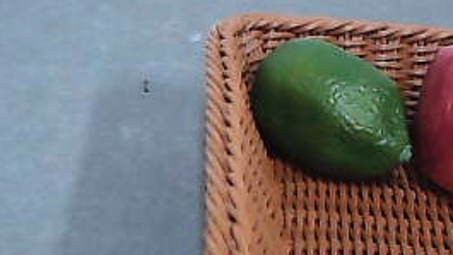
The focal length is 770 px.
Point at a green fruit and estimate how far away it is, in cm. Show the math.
Location: (329, 108)
Edges: (257, 75), (410, 152)
Span in pixels = sqrt((410 - 257)^2 + (152 - 75)^2) = 171 px
Physical span ≈ 8.0 cm
Depth = focal length * physical span / span in pixels = 770 * 8.0 / 171 = 36.0 cm
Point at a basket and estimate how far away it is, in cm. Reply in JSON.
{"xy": [294, 237], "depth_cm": 33.4}
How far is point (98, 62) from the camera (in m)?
0.490
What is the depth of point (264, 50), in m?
0.404
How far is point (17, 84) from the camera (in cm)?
45.4
